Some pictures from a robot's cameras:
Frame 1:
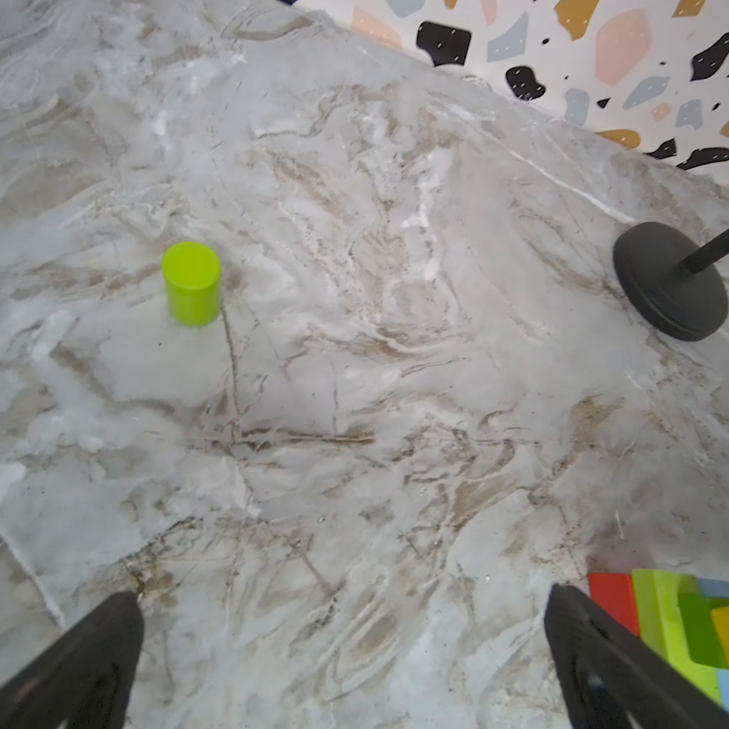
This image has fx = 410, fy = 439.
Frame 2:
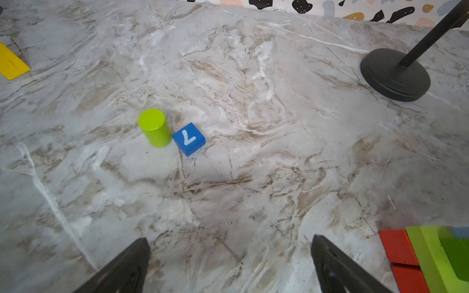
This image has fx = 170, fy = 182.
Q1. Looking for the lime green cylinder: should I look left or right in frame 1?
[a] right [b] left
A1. [b]

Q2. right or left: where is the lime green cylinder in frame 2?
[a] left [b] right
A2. [a]

